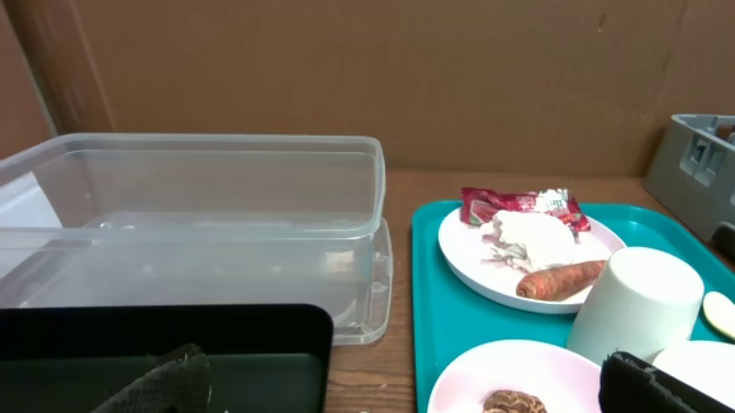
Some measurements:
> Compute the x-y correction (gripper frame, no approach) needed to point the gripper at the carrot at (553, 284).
Right: 4.8 inches, down: 4.9 inches
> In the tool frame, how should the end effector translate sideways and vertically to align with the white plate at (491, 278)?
Right: 3.1 inches, down: 5.7 inches
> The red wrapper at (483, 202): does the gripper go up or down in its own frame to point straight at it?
Down
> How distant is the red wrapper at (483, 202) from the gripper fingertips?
About 14.2 inches
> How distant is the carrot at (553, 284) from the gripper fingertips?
About 10.9 inches
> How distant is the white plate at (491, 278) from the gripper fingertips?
About 11.9 inches
